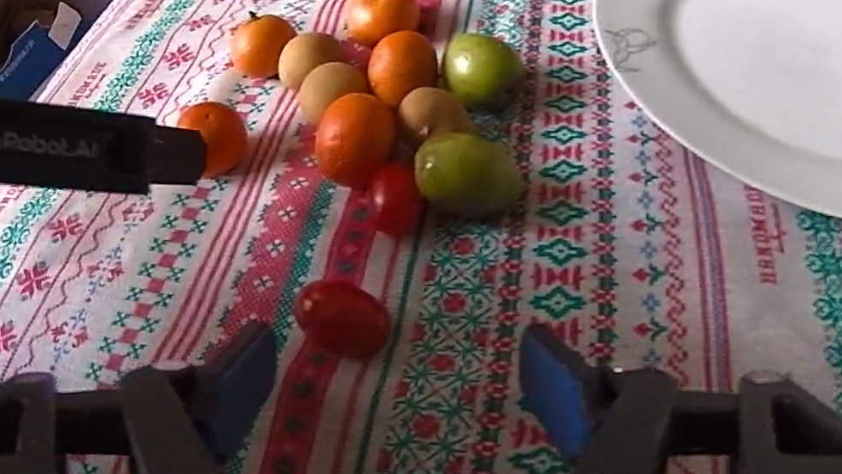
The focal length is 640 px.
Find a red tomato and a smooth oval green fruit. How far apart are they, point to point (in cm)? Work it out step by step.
Red tomato: at (335, 311), depth ≈ 18.5 cm
Smooth oval green fruit: at (469, 175), depth ≈ 20.2 cm
Offset across the image ≈ 5.7 cm
Depth offset = 20.2 − 18.5 = 1.7 cm
Total distance = √(offset across the image² + depth offset²) = √(5.7² + 1.7²) = 5.9 cm
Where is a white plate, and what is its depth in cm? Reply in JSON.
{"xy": [808, 66], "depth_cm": 23.1}
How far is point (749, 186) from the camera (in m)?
0.20
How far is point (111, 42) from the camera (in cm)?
33.6
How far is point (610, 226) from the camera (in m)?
0.20
